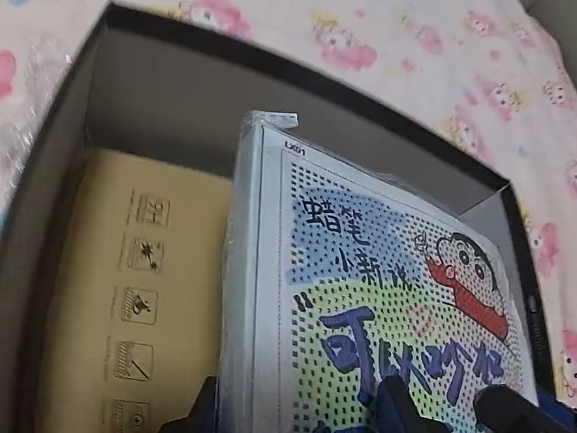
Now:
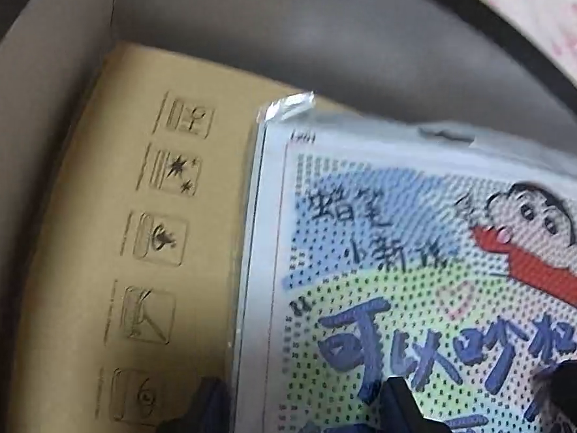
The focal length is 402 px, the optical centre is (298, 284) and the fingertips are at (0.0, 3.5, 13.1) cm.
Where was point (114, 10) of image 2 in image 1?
[88, 121]
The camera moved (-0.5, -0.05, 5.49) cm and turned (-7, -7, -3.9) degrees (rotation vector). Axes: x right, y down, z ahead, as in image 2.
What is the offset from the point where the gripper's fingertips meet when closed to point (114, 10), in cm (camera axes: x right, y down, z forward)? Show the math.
Match in image 1: (88, 121)
Lens distortion: too large to triangulate
Estimated depth ≈ 13.6 cm
Right of the camera ≈ -8.3 cm
Down from the camera ≈ -12.4 cm
From the fingertips = (right, down, depth) − fingertips = (-8.3, -12.4, 13.6) − (0.0, 3.5, 13.1) = (-8.3, -15.9, 0.5) cm
Would the fingertips close on that exact spot? no
